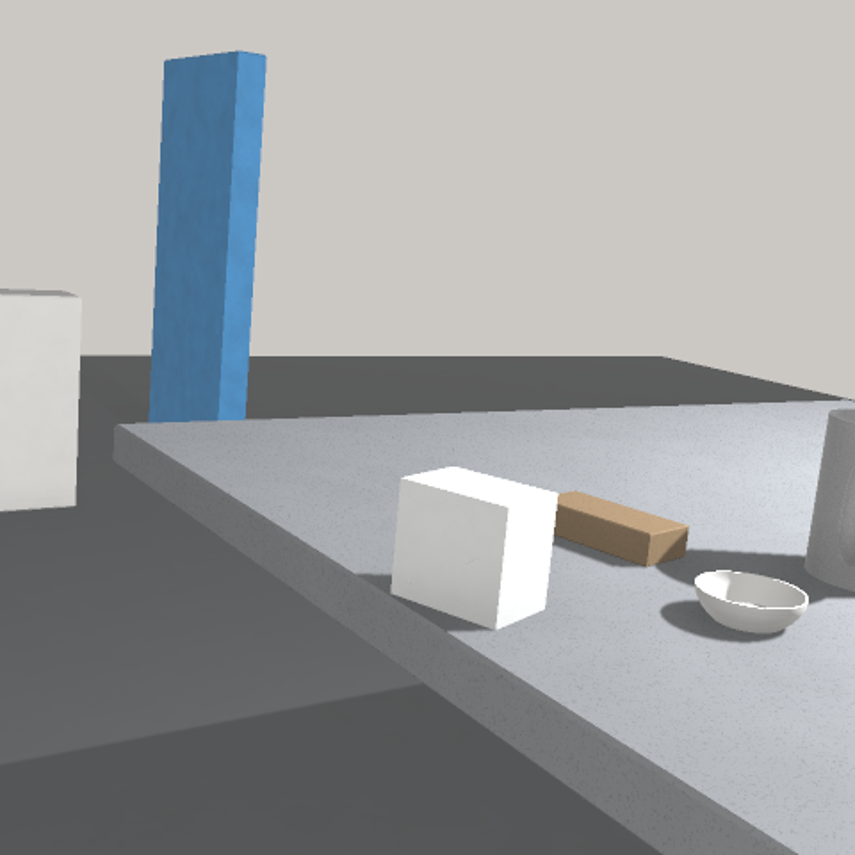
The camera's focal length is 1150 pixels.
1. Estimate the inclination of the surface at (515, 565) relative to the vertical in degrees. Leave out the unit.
0
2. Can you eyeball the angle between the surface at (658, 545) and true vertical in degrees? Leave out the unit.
1
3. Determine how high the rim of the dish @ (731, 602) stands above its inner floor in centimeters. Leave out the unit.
1.3
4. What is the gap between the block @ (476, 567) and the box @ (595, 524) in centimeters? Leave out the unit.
10.1
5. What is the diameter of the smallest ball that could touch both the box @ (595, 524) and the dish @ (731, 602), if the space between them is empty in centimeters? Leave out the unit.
5.2
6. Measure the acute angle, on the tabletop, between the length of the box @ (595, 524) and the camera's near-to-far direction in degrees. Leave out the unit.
45
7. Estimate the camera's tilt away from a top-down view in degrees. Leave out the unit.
79
